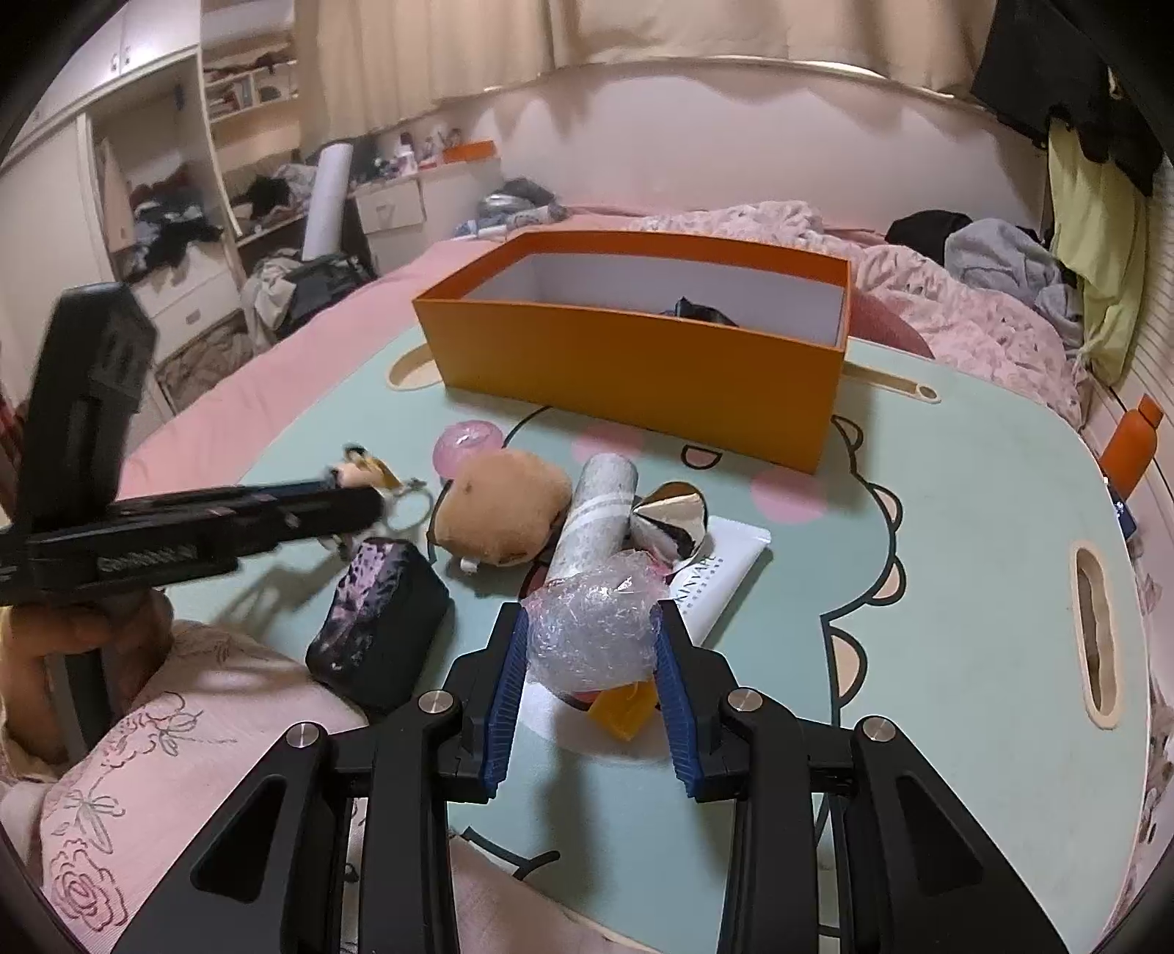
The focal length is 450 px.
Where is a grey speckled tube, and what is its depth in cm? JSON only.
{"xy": [593, 531], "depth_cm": 15.9}
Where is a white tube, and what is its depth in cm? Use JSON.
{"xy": [706, 584], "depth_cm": 14.7}
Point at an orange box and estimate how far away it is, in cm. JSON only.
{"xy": [552, 319], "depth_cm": 19.7}
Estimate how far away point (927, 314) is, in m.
0.590
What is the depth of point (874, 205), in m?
0.880
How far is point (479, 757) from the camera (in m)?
0.065
